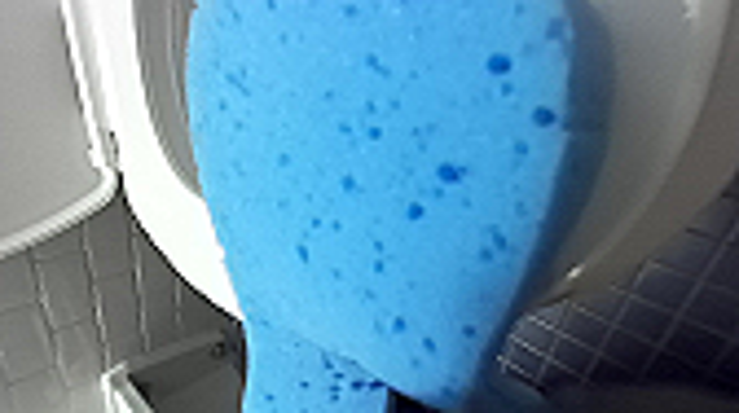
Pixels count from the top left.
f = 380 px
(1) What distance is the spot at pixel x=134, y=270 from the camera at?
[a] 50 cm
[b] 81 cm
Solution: [b] 81 cm
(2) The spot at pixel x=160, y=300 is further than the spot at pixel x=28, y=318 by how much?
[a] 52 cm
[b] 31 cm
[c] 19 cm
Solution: [c] 19 cm
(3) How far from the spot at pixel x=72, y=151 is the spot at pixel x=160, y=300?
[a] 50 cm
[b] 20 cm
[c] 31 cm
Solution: [a] 50 cm
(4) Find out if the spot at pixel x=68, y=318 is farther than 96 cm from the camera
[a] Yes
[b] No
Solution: [b] No
